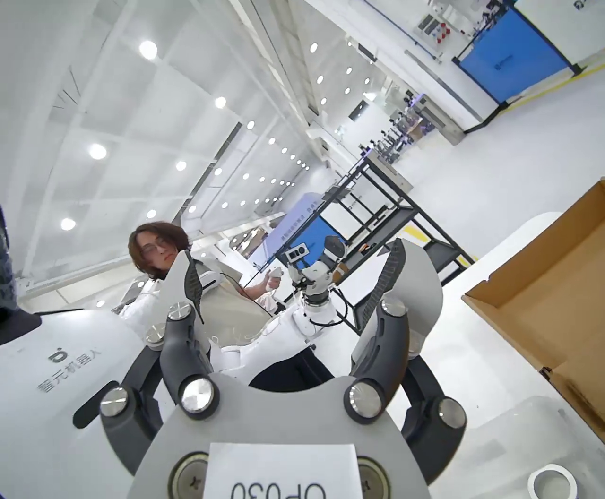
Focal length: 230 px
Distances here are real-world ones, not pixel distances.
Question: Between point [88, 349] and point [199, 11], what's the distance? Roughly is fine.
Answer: Estimated: 13 feet.

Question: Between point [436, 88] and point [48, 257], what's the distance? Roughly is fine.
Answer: Estimated: 21 feet.

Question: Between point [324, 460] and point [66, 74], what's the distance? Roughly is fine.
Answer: Estimated: 12 feet.

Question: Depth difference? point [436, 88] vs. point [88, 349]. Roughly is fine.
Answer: By about 9 feet.

